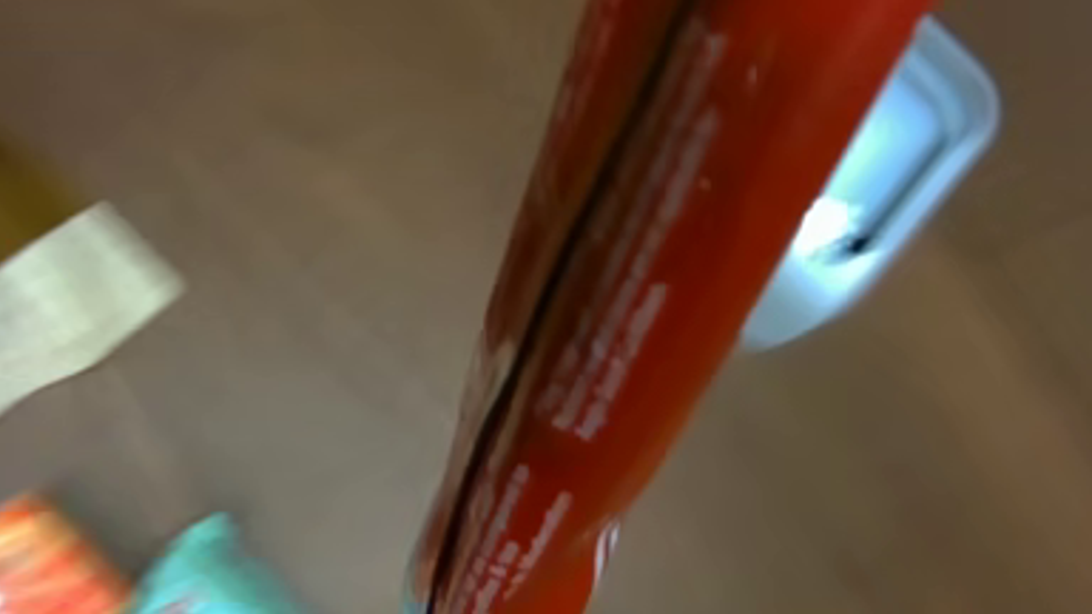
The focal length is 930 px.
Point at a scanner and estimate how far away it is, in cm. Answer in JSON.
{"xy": [888, 174], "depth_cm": 36.3}
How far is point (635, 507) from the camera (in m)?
0.385
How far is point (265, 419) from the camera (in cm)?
34.7
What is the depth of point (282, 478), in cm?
34.5
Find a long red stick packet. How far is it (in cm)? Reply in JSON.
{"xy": [669, 245], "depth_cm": 5.9}
